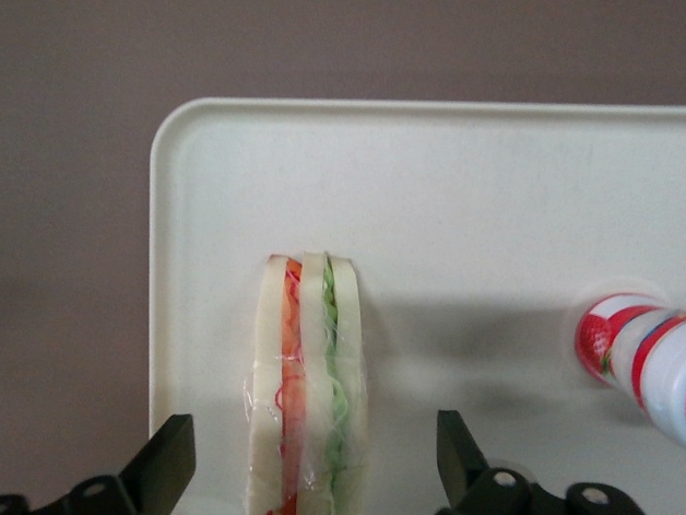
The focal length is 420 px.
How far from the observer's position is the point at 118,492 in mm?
100

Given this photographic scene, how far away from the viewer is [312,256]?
228 millimetres

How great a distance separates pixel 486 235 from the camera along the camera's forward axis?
0.22 m

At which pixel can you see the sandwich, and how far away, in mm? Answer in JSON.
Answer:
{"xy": [308, 378], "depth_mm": 177}

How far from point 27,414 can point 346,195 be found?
0.24 meters

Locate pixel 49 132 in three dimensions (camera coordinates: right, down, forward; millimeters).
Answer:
(-171, -72, 247)

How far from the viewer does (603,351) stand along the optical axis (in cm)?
18.9

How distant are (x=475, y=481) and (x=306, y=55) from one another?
0.21 meters

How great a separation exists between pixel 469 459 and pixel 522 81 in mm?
189

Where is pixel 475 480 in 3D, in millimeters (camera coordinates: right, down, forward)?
(34, 58, 108)

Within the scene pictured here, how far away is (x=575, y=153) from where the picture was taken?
0.21m

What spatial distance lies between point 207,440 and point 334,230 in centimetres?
14.3

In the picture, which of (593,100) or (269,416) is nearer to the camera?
(269,416)

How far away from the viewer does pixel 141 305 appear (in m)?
0.25

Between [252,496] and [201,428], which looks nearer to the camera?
[252,496]

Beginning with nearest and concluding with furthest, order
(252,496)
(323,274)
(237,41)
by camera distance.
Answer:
(252,496)
(323,274)
(237,41)

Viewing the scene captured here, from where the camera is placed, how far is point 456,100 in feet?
0.73

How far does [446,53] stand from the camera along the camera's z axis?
0.22 m
